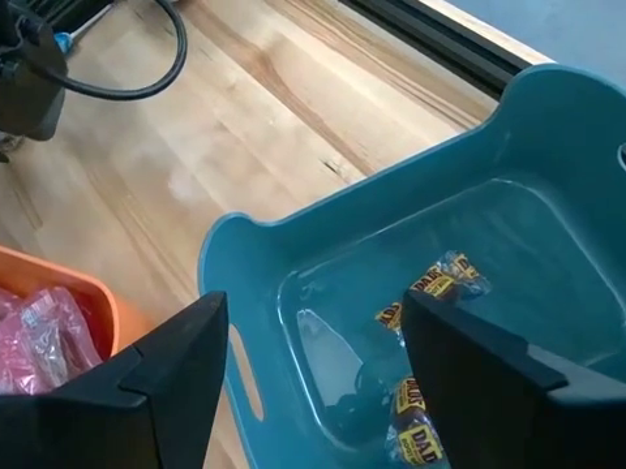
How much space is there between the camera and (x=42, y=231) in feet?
1.094

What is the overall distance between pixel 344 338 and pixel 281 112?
17.5cm

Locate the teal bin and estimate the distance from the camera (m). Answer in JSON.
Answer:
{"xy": [534, 117], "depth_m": 0.218}

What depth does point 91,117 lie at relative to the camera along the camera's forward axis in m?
0.366

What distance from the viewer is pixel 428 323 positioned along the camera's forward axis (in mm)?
92

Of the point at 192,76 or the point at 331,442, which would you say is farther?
the point at 192,76

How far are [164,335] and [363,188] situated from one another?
171 mm

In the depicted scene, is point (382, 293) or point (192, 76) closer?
point (382, 293)

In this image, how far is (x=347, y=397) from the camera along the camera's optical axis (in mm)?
238

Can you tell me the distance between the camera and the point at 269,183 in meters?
0.303

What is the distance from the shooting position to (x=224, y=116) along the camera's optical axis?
1.092ft

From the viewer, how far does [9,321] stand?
0.874 ft

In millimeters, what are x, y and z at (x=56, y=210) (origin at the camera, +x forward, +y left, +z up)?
(338, 214, 20)

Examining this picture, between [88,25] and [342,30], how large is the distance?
26.5cm

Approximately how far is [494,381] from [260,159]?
26.2cm

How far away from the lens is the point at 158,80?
0.363 metres

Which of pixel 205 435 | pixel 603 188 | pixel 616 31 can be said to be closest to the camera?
pixel 205 435

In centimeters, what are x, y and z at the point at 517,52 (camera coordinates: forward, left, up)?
(28.1, -13.0, 11.7)
